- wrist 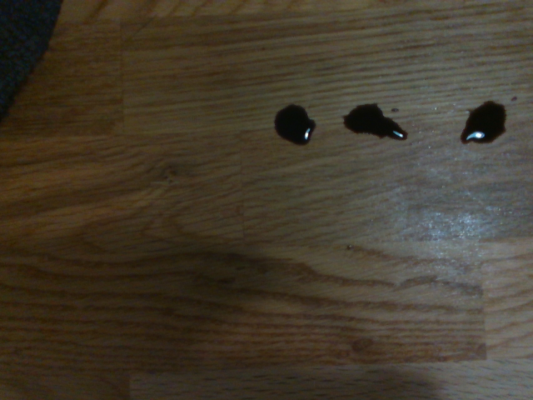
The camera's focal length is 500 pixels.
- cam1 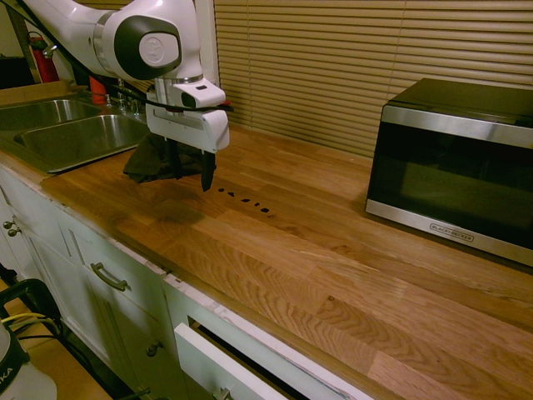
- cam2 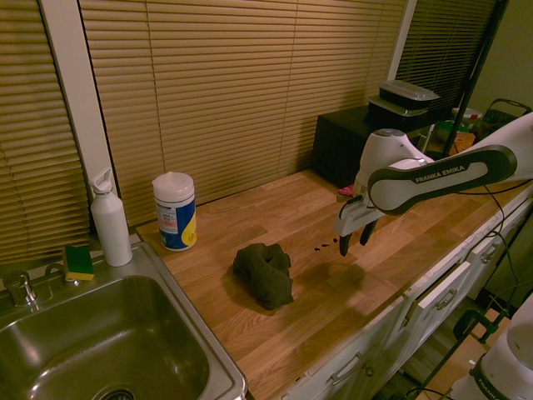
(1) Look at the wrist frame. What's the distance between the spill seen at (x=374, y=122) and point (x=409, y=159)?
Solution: approx. 21mm
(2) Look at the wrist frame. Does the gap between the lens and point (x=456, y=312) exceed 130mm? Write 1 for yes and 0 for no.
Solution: 1
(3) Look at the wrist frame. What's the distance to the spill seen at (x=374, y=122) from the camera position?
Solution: approx. 208mm
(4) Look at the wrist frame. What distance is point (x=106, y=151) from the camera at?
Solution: approx. 208mm
